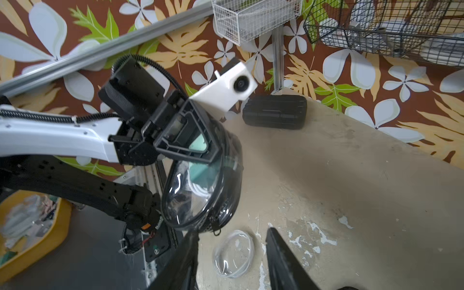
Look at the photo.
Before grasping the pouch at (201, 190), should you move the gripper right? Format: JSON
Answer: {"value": false}
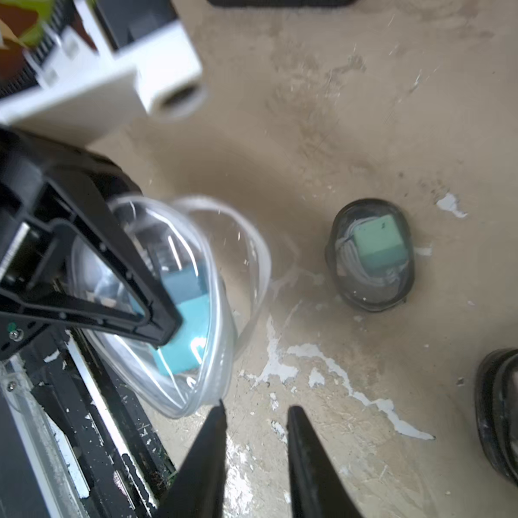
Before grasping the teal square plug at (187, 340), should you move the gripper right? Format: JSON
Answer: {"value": false}
